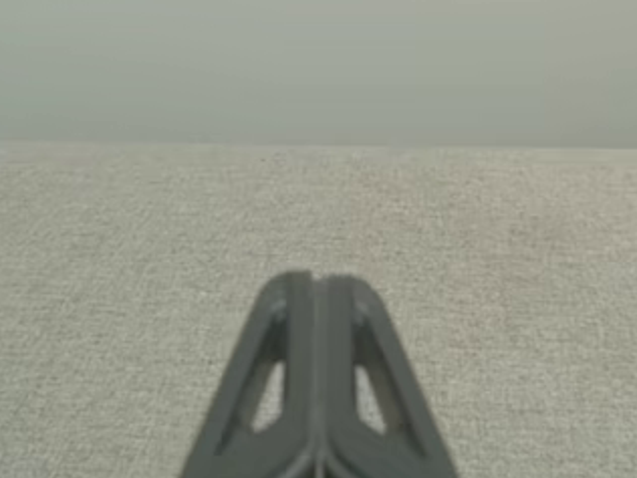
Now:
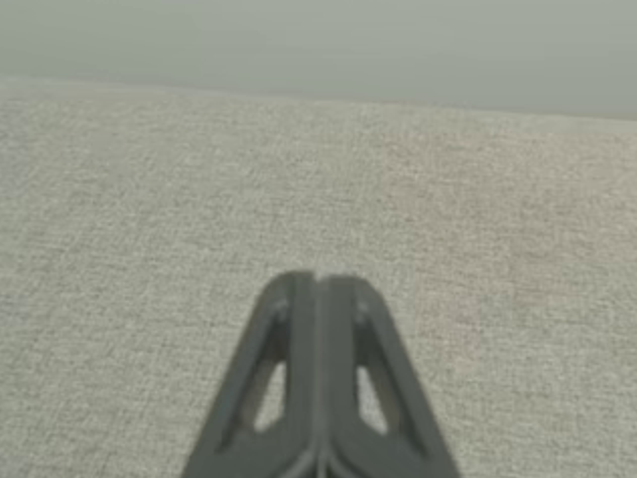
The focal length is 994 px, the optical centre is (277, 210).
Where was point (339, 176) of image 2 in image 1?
[331, 215]
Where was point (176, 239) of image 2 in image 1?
[173, 283]
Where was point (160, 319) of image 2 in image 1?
[159, 360]
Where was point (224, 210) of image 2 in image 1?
[220, 254]
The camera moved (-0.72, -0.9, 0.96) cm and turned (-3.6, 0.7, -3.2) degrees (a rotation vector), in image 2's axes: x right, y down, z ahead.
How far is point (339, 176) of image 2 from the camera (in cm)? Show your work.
Same point in image 1: (331, 215)
Lens distortion: small
With the camera's turn undone = (331, 215) rotated by (3.6, -0.7, 3.2) degrees = (320, 155)
Shift in y = 155 - 176 = -21 px
Pixels from centre = 155 - 210 = -55 px
Depth = (focal length · move down - pixels from centre · move ahead) / shift = (994 · (-0.9) - (-55) · 0.96) / (-21) = (-894.6 - (-52.8)) / (-21) = -841.8 / (-21) = 40.1 cm
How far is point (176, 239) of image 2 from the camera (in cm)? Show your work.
Same point in image 1: (173, 283)
Lens distortion: small
With the camera's turn undone = (173, 283) rotated by (3.6, -0.7, 3.2) degrees = (159, 214)
Shift in y = 214 - 239 = -25 px
Pixels from centre = 214 - 210 = 4 px
Depth = (focal length · move down - pixels from centre · move ahead) / shift = (994 · (-0.9) - 4 · 0.96) / (-25) = (-894.6 - 3.84) / (-25) = -898.44 / (-25) = 35.9 cm
